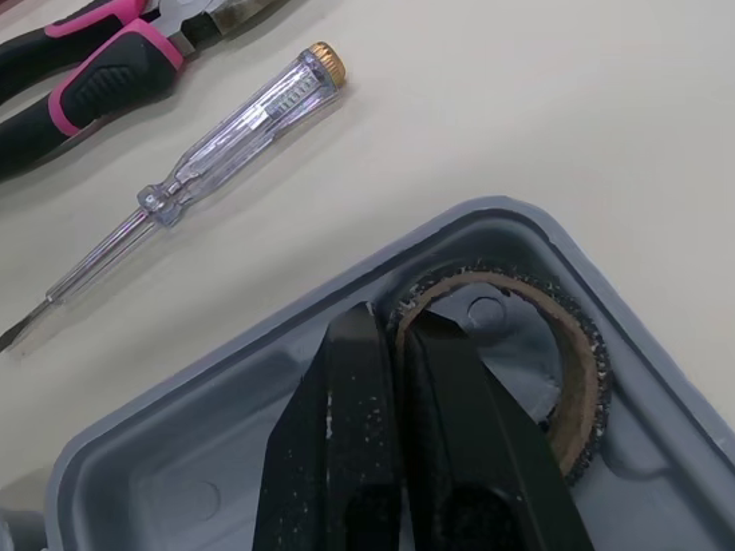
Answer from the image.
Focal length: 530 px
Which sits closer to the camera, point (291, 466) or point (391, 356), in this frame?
point (291, 466)
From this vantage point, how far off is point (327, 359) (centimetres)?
~7.6 centimetres
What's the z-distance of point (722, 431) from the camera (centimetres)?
~8.3 centimetres
